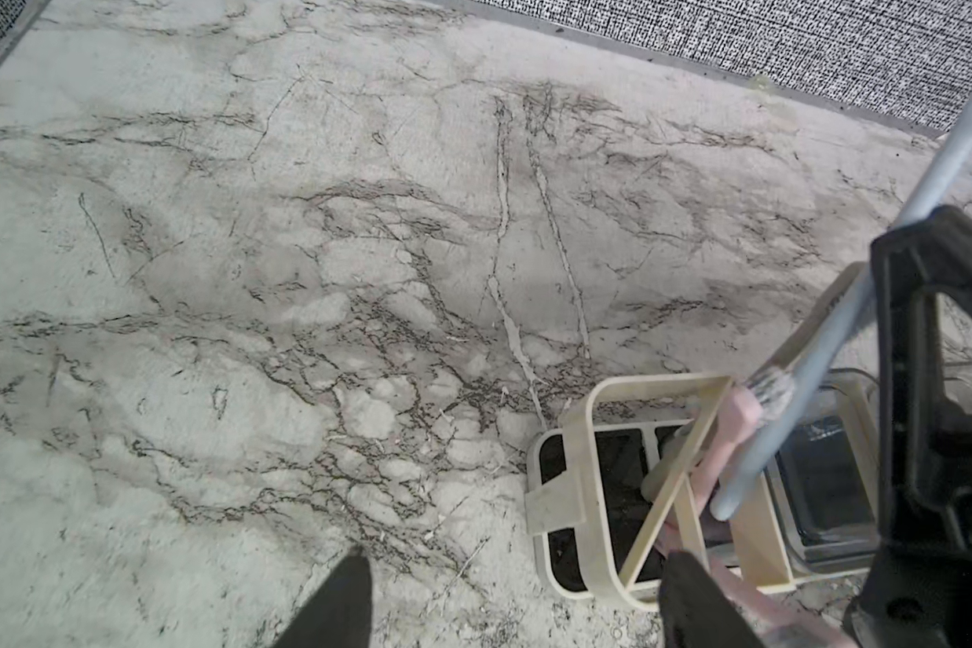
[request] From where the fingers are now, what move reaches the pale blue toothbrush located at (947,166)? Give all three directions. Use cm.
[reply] To touch the pale blue toothbrush located at (947,166), the robot must shift its gripper 10 cm right, 5 cm up and 6 cm forward.
